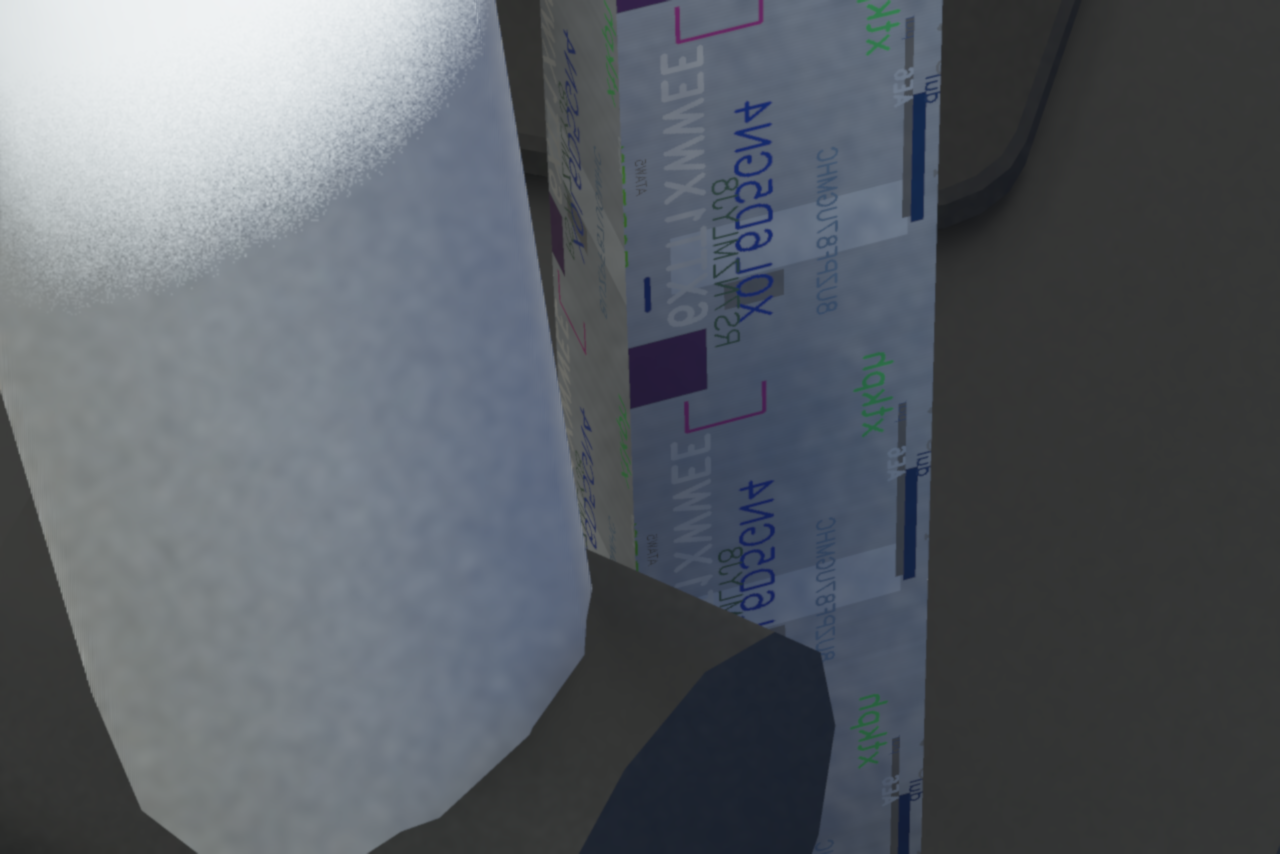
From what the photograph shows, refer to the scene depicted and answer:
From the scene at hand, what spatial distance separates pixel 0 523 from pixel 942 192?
184 millimetres

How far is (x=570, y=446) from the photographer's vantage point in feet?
2.584

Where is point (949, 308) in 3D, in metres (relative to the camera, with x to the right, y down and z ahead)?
(0.057, -0.022, 0.928)

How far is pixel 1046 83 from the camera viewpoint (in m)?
0.960

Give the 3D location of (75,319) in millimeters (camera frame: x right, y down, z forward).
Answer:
(-64, -12, 579)

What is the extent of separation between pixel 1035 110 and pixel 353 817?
33.9 cm

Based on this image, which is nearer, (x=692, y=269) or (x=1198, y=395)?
(x=692, y=269)

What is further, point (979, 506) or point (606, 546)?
point (979, 506)

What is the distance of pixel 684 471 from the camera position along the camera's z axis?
2.472ft

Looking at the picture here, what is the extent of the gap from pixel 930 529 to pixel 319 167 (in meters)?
0.343

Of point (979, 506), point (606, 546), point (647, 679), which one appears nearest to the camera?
point (647, 679)

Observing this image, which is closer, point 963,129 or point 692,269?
point 692,269

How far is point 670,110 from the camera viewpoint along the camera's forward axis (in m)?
0.702

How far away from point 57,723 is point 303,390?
11.0 cm

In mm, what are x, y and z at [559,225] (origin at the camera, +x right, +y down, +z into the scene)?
(-12, -30, 755)

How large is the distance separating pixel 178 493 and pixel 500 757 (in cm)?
7.5

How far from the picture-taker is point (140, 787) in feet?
2.194

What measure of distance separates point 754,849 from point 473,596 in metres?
0.092

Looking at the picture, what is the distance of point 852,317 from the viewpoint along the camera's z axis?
29.26 inches

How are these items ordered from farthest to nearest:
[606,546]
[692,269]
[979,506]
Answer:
[979,506] → [606,546] → [692,269]

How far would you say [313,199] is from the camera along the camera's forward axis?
1.847 feet

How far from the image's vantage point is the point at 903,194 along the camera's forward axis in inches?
28.71

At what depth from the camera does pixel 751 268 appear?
28.70 inches
